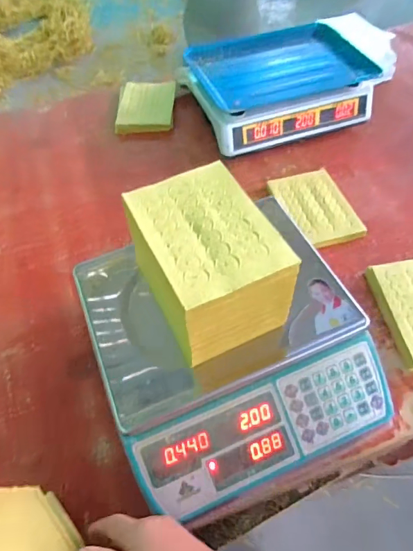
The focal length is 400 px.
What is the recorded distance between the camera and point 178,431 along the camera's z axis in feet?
1.371

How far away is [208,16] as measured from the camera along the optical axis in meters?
2.219

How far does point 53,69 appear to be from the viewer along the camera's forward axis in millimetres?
2510

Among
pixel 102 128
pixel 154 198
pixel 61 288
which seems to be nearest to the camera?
pixel 154 198

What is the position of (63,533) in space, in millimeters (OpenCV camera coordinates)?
(-133, 239, 367)

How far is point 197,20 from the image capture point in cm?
224.6

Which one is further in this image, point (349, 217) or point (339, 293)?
point (349, 217)

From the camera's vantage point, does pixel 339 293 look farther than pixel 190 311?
Yes

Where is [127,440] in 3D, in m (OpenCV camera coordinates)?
(-0.081, 0.168, 0.404)

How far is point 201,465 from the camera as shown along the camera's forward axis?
41.7 cm

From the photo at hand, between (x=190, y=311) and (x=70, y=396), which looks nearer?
(x=190, y=311)

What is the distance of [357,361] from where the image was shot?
0.457 m

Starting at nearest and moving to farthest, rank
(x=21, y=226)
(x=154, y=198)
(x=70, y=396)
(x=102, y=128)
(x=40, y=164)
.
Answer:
(x=154, y=198) < (x=70, y=396) < (x=21, y=226) < (x=40, y=164) < (x=102, y=128)

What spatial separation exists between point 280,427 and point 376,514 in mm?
1007

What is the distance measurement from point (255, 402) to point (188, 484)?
108mm

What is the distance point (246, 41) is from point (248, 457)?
811 millimetres

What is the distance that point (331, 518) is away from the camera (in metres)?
1.140

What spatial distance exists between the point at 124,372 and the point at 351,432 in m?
0.263

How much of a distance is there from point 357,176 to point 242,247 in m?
0.469

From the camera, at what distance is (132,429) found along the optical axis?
400mm

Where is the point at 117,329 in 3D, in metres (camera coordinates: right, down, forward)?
(-0.104, 0.063, 0.465)

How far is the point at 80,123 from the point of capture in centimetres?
85.0

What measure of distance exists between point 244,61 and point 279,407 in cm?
67.8
